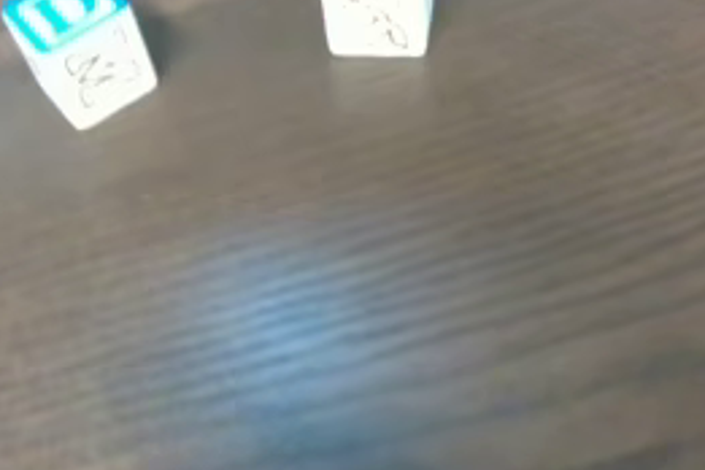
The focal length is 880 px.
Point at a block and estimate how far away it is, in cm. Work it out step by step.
Position in the image: (66, 14)
Opposite edges: (32, 73), (134, 16)
Size in pixels = √((134 − 32)² + (73 − 16)²) = 117 px
Physical size ≈ 3.3 cm
Distance = focal length × physical size ÷ size in pixels = 880 × 3.3 ÷ 117 = 24.8 cm
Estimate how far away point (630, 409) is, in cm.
19.9
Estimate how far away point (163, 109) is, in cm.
26.5
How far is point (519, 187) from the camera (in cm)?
23.3
